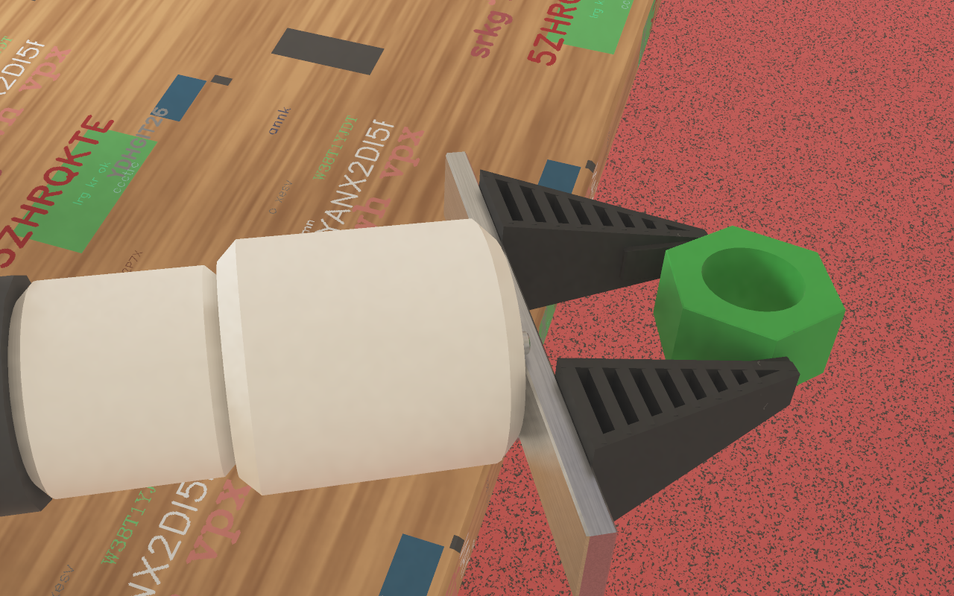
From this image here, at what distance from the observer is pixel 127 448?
206mm

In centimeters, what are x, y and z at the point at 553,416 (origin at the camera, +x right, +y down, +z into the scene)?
(1.5, 2.4, 20.8)

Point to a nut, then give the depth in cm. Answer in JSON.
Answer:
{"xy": [749, 285], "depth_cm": 26.4}

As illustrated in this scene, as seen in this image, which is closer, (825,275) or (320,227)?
(825,275)

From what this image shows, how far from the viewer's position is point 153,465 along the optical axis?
0.211 meters

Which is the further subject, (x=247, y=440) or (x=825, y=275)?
(x=825, y=275)

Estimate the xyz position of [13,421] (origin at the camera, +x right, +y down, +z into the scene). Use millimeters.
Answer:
(-91, 24, 202)

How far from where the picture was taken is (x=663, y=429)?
0.207 m

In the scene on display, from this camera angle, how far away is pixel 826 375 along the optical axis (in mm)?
1104

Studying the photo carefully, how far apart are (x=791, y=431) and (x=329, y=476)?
0.925m

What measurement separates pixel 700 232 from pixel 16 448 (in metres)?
0.170

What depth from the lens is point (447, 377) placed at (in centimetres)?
21.1

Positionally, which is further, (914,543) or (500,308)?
(914,543)

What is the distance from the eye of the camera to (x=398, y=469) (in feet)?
0.732

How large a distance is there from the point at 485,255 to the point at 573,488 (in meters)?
0.054

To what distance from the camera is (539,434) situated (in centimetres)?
21.2

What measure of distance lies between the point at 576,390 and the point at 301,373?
0.055m

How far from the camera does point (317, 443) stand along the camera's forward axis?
0.688ft
